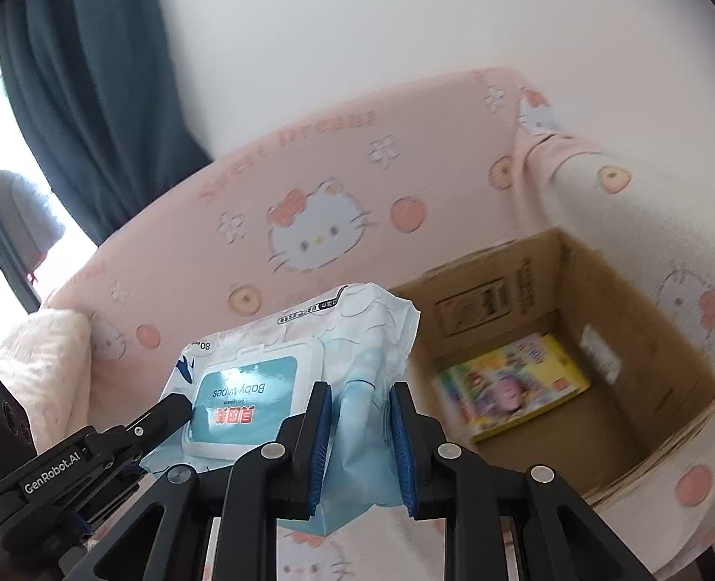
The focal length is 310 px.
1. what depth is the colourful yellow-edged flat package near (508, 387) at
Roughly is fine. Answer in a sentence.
The colourful yellow-edged flat package near (508, 387) sits about 15 inches away.
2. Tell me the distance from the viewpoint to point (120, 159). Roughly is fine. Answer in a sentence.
The camera is 19 inches from point (120, 159).
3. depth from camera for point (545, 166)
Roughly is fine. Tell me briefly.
About 17 inches from the camera.
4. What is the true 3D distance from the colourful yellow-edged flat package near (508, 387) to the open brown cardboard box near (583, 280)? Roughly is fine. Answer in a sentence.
It's about 7 inches.
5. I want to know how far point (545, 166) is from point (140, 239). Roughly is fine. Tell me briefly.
approx 30 inches
